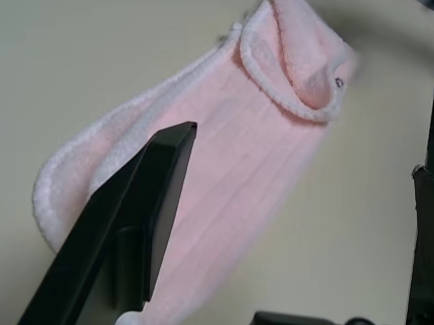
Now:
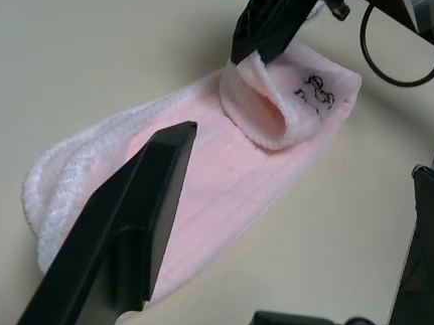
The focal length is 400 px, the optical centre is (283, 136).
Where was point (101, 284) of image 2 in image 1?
on the gripper
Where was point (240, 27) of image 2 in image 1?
moved
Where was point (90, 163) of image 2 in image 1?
[103, 169]
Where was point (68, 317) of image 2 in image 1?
on the gripper
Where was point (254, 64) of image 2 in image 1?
moved
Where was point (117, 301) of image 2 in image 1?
on the gripper
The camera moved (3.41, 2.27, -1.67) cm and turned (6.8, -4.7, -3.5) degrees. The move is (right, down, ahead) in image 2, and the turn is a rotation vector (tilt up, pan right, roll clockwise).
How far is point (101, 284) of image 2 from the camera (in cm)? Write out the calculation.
Match in image 1: it moves with the camera, so can't triangulate
Depth by eye ≈ 6.7 cm
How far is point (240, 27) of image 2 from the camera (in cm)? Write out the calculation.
Match in image 1: it moved, so can't triangulate
Depth by eye ≈ 29.5 cm
